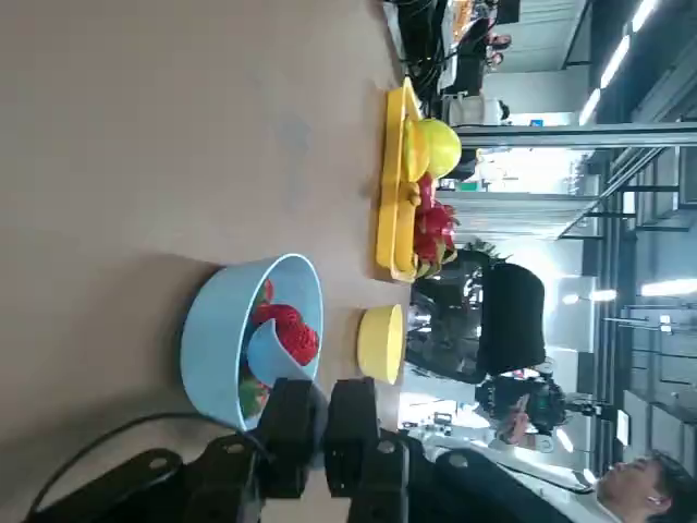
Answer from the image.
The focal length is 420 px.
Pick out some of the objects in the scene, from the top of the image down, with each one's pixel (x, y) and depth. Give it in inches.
- yellow-green round fruit: [444, 145], 29.0 in
- red dragon fruit: [433, 232], 30.2 in
- yellow tray: [394, 248], 29.2 in
- red strawberry: [268, 290], 10.9 in
- red strawberry: [282, 313], 10.7 in
- light blue bucket: [216, 321], 8.7 in
- yellow cup: [381, 329], 22.8 in
- red strawberry: [298, 339], 10.6 in

